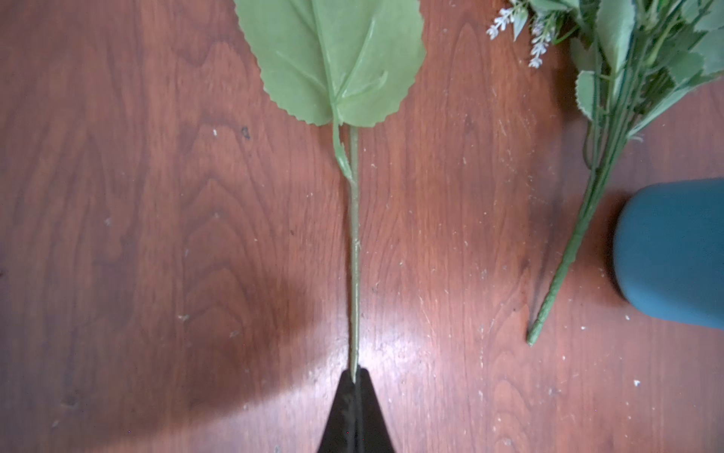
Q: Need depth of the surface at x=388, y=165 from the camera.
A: About 13.6 centimetres
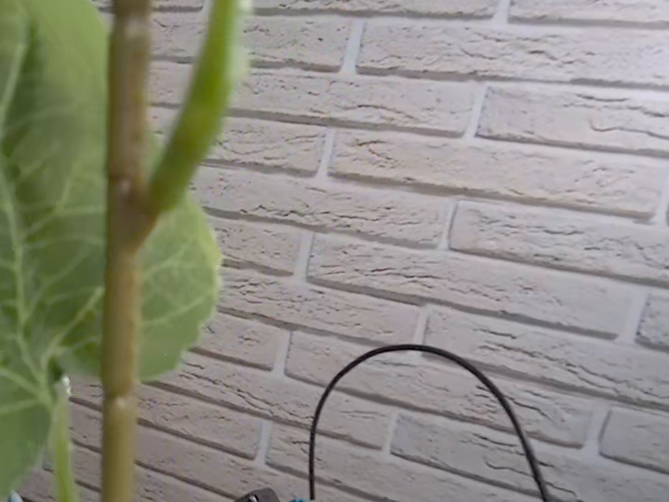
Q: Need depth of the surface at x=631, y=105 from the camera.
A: About 62.7 centimetres
